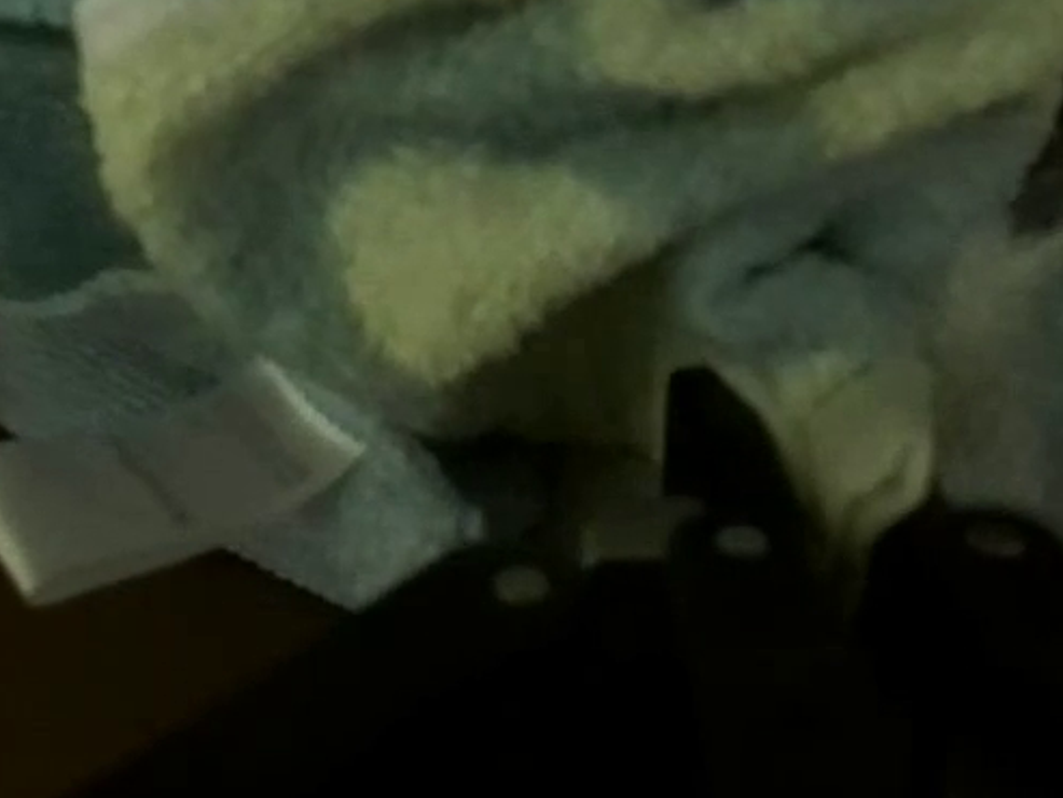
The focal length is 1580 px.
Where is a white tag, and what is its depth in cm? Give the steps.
Pixel: (100, 531)
Opposite edges: (143, 423), (187, 556)
Apparent size = √((187 − 143)² + (556 − 423)²) = 140 px
Real size ≈ 1.5 cm
Distance from the camera = focal length × real size ÷ apparent size = 1580 × 1.5 ÷ 140 = 16.9 cm
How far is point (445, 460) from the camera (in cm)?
16.9
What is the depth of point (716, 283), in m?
0.142
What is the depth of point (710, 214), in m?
0.138
